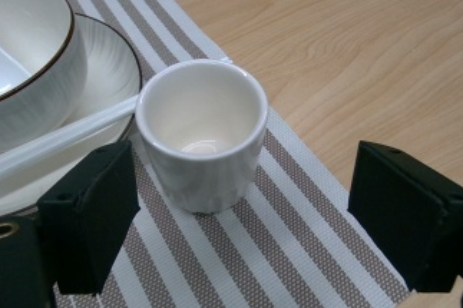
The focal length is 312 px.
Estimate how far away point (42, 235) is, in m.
0.072
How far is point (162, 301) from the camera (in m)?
0.170
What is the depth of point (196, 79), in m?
0.174
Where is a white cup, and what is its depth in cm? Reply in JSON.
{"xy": [204, 132], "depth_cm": 20.2}
